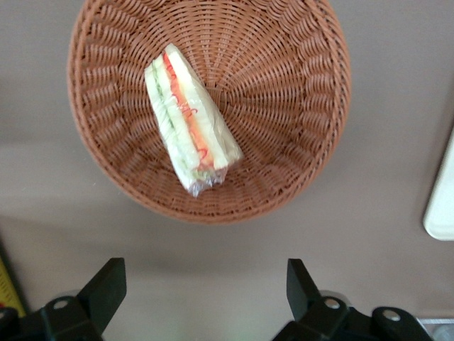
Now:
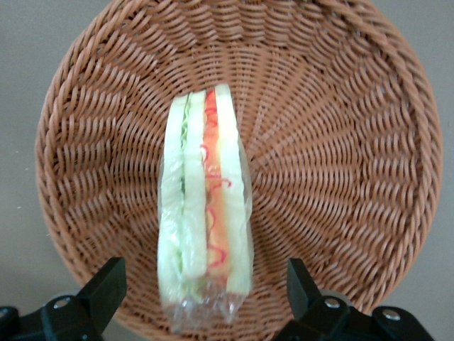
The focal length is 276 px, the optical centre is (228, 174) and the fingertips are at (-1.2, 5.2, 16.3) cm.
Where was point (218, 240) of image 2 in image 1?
[200, 144]
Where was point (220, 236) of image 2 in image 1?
[200, 141]
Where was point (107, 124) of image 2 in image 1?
[112, 71]
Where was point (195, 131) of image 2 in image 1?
[165, 86]
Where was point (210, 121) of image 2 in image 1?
[172, 75]
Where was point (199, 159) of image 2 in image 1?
[174, 104]
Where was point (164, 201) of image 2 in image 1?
[165, 137]
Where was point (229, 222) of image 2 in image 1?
[201, 132]
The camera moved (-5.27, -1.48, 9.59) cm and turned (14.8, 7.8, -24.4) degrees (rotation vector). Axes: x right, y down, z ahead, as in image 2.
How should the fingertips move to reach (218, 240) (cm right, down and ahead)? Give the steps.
In image 1: (200, 144)
Lens distortion: small
Without the rotation = (200, 144) rotated by (-14.8, -7.8, 24.4) degrees = (162, 197)
Shift in x = 162 - 218 = -56 px
Pixels from centre = 162 - 228 = -66 px
Depth = (focal length * move right - pixels from centre * move ahead) / shift = (276 * (-5.27) - (-66) * 9.59) / (-56) = (-1454.52 - (-632.94)) / (-56) = -821.58 / (-56) = 14.7 cm
Right of the camera = (x - centre x) * depth / focal length = (218 - 228) * 14.7 / 276 = -0.5 cm
Down from the camera = (y - centre y) * depth / focal length = (240 - 174) * 14.7 / 276 = 3.5 cm
From the fingertips = (right, down, depth) - fingertips = (-0.5, 3.5, 14.7) - (-1.2, 5.2, 16.3) = (0.7, -1.7, -1.6) cm
Would the fingertips close on that exact spot? no
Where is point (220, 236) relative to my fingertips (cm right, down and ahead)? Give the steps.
In image 1: (200, 141)
Lens distortion: small
Without the rotation = (200, 141) rotated by (-14.8, -7.8, 24.4) degrees = (164, 194)
Shift in x = 164 - 220 = -56 px
Pixels from centre = 164 - 228 = -64 px
Depth = (focal length * move right - pixels from centre * move ahead) / shift = (276 * (-5.27) - (-64) * 9.59) / (-56) = (-1454.52 - (-613.76)) / (-56) = -840.76 / (-56) = 15.0 cm
Right of the camera = (x - centre x) * depth / focal length = (220 - 228) * 15.0 / 276 = -0.4 cm
Down from the camera = (y - centre y) * depth / focal length = (236 - 174) * 15.0 / 276 = 3.4 cm
From the fingertips = (right, down, depth) - fingertips = (-0.4, 3.4, 15.0) - (-1.2, 5.2, 16.3) = (0.8, -1.8, -1.3) cm
Would the fingertips close on that exact spot? no
